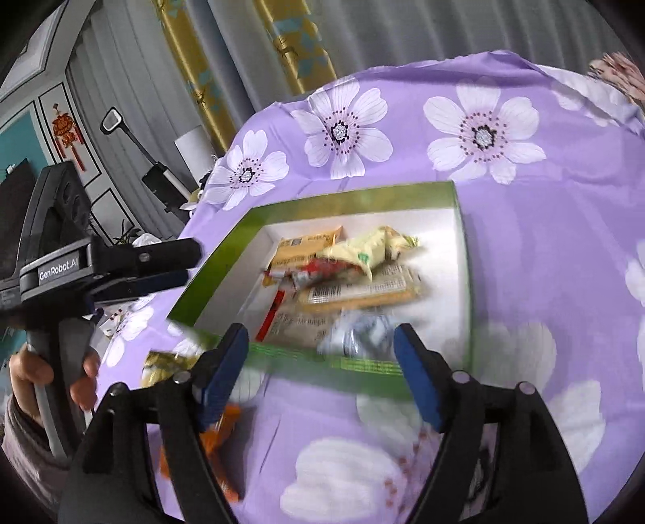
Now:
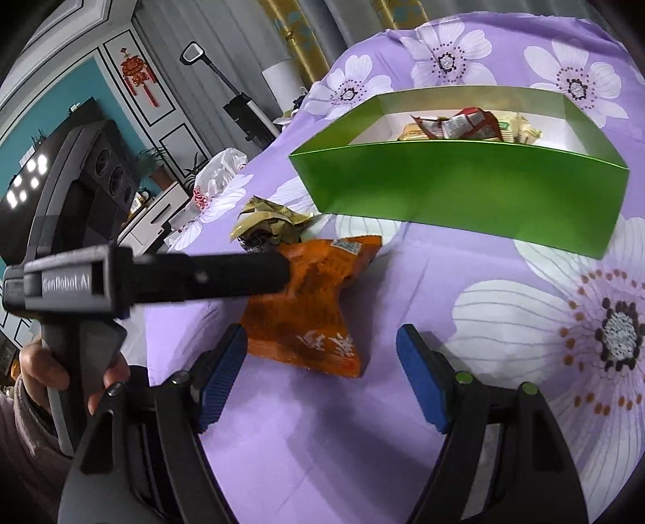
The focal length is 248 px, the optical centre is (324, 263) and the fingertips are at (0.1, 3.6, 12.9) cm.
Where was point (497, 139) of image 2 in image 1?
[356, 274]
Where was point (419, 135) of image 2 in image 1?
[284, 271]
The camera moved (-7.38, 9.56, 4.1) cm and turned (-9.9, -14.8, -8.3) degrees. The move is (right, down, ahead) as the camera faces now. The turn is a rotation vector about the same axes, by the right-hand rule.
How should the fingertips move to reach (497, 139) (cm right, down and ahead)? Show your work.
Same point in image 1: (356, 274)
Lens distortion: too large to triangulate
Depth: about 16.0 cm
Right of the camera: about 15.5 cm
Down from the camera: about -11.1 cm
From the fingertips = (right, down, depth) - fingertips = (15.5, -11.1, 16.0) - (0.1, 3.6, 12.9) = (15.4, -14.7, 3.1) cm
Would closing now pinch that exact spot? no
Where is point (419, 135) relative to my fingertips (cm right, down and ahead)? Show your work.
Same point in image 1: (284, 271)
Lens distortion: too large to triangulate
Depth: about 23.4 cm
Right of the camera: about 10.6 cm
Down from the camera: about -14.2 cm
From the fingertips = (right, down, depth) - fingertips = (10.6, -14.2, 23.4) - (0.1, 3.6, 12.9) = (10.5, -17.8, 10.5) cm
Would closing now pinch that exact spot? no
